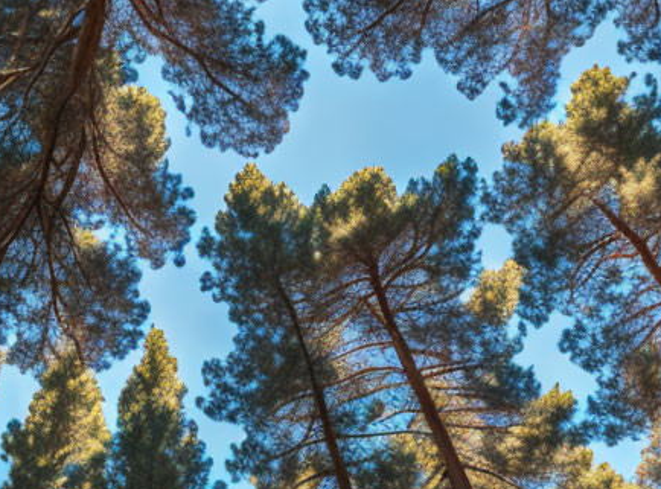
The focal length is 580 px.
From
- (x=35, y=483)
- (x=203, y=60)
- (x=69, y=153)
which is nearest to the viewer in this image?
(x=69, y=153)

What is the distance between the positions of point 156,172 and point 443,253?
4856mm

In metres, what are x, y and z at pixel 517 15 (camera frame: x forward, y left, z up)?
(8.15, -2.38, 3.01)

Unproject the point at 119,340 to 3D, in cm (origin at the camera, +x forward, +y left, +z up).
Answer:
(869, 336, -152)

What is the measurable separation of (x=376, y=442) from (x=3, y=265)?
618cm

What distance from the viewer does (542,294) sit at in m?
10.3

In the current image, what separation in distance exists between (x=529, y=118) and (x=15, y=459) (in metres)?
10.5

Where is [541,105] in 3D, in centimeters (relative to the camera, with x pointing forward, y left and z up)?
(906, -299, 202)

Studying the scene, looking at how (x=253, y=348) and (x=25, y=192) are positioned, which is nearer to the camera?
(x=25, y=192)

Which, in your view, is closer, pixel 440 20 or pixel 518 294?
pixel 440 20

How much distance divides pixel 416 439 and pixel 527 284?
3.63m

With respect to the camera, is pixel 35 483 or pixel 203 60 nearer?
pixel 203 60

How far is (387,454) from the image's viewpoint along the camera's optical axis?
8904 millimetres

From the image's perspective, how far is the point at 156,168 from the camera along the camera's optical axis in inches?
343

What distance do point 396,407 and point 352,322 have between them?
168 centimetres

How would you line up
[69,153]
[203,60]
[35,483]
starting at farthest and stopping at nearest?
[35,483] → [203,60] → [69,153]

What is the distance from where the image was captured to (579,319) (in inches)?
436

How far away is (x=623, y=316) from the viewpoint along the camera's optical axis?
434 inches

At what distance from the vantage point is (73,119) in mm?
6458

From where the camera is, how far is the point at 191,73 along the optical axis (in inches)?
324

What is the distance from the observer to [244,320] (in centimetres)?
960

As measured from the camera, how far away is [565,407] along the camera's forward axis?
929 cm

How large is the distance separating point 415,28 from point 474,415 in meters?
6.44
